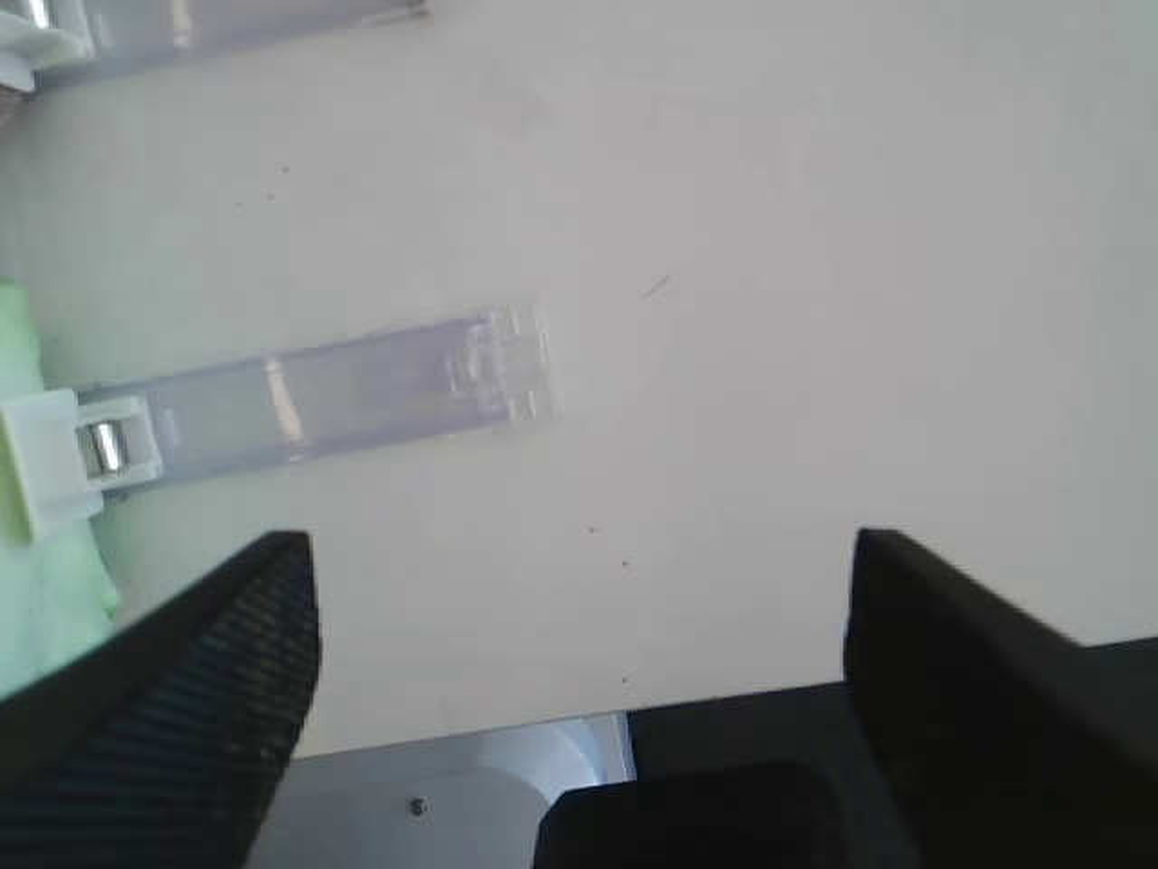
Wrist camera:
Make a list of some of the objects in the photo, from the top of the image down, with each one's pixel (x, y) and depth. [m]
- clear plastic tube: [487, 368], 0.273 m
- green cloth: [58, 600], 0.238 m

